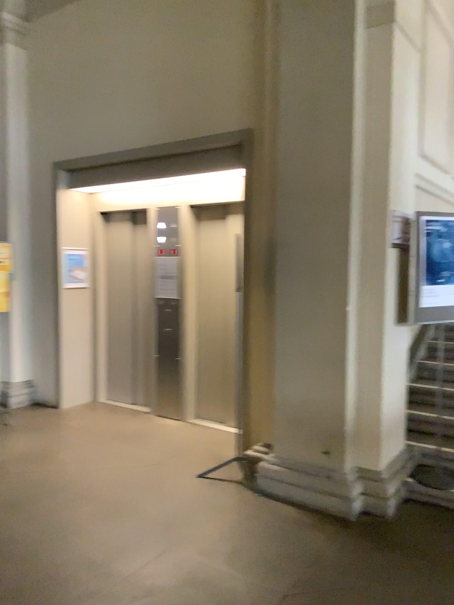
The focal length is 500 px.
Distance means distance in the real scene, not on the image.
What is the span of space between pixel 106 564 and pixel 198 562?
19.0 inches

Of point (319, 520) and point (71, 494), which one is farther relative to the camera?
point (71, 494)

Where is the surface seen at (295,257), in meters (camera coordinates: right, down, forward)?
(0.47, -0.26, 3.38)

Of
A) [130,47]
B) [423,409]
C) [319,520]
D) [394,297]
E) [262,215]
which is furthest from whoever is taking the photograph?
[130,47]

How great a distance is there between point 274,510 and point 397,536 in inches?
29.5

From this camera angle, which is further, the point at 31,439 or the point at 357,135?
the point at 31,439

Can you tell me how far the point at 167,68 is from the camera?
14.8 feet

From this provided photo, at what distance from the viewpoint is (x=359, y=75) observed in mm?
3152

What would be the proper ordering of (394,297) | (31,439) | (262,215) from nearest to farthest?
(394,297) → (262,215) → (31,439)

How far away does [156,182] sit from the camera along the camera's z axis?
194 inches

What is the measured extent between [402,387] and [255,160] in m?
2.02

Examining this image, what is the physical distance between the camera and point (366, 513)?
3.13 meters

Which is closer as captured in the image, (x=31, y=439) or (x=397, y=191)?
(x=397, y=191)

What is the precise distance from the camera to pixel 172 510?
3.21 metres

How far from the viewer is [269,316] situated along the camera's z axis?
3627 mm

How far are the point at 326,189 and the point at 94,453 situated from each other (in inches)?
110

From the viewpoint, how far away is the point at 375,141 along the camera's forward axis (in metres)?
3.22

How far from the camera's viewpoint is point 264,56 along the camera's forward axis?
3.63 metres

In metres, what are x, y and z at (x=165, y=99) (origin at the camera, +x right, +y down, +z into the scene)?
(-0.55, -1.77, 4.52)

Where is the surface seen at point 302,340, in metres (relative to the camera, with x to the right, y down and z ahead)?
(0.52, 0.30, 3.38)

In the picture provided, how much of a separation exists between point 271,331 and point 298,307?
0.96ft

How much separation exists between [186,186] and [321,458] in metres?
2.80

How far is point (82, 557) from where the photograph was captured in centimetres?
269
